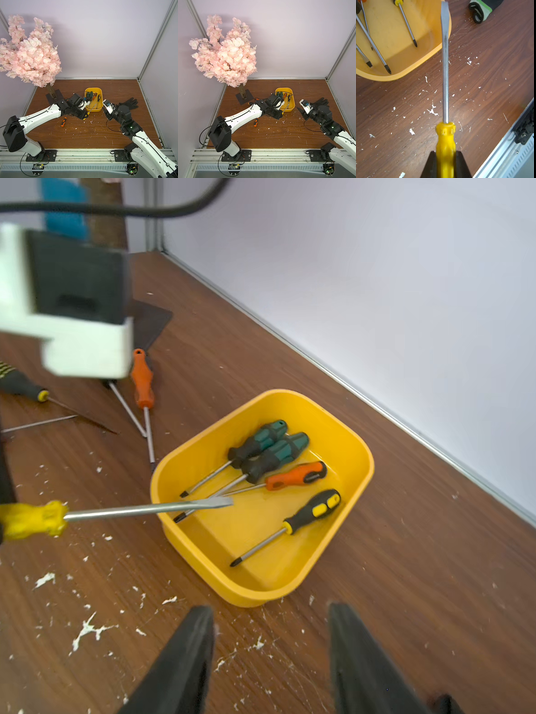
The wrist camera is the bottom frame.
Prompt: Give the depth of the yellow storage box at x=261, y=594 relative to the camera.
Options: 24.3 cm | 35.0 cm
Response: 24.3 cm

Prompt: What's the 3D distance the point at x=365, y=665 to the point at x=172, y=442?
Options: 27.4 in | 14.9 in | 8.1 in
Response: 14.9 in

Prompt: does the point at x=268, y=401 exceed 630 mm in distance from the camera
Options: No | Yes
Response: No

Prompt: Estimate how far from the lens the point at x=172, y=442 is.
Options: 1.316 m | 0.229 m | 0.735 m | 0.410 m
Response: 0.410 m

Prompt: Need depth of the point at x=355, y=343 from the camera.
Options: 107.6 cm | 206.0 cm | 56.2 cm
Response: 56.2 cm

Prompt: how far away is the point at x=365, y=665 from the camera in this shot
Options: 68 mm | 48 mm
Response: 68 mm

